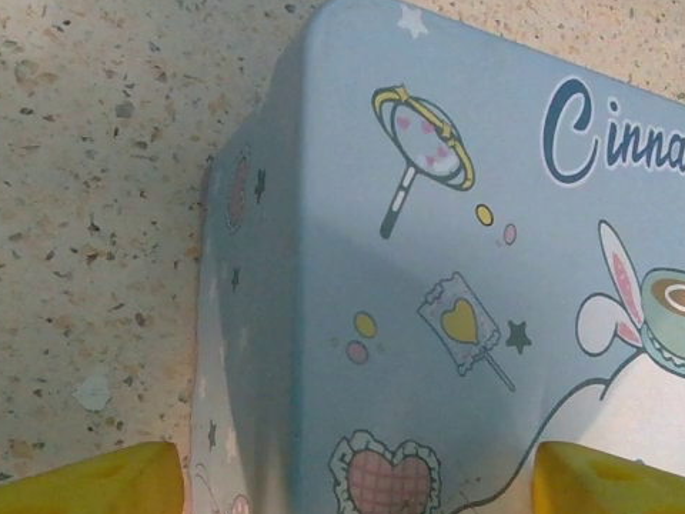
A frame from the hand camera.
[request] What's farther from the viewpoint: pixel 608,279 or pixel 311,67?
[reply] pixel 608,279
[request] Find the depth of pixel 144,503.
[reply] Approximately 7.9 cm.
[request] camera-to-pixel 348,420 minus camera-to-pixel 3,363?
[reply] Something like -3.8 cm.
